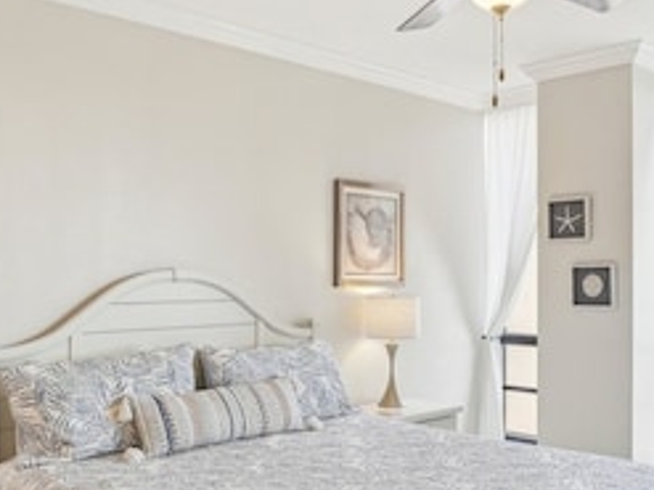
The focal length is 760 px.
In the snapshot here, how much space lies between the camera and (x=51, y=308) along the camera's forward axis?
3255mm

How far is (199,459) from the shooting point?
2.84 m

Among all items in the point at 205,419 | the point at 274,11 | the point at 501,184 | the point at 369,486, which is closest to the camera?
the point at 369,486

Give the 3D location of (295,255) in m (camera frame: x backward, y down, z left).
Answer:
(-4.38, 0.07, 0.20)

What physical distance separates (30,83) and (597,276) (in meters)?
3.41

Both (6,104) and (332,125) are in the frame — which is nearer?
(6,104)

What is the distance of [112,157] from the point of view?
11.6 feet

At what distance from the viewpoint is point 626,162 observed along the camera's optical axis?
4.70m

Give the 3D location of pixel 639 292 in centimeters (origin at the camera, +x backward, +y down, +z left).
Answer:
(-467, 29, -181)

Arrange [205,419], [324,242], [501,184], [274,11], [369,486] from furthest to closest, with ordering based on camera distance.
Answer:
[501,184]
[324,242]
[274,11]
[205,419]
[369,486]

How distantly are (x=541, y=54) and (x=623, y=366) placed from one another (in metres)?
1.93

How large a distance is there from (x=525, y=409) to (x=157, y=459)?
3605mm

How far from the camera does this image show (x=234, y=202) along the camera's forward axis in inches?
160

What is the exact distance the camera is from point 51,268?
3261mm

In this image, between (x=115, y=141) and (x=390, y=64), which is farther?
(x=390, y=64)

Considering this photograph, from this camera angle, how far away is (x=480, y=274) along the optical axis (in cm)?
574

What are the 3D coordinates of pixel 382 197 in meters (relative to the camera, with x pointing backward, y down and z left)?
(-4.94, -0.29, -0.33)

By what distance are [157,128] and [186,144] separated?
0.62ft

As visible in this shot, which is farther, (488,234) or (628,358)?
(488,234)

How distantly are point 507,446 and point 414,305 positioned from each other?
1.48 metres

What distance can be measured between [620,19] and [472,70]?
3.65 ft

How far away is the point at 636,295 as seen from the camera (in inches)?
183

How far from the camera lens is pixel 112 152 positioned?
3.52 m
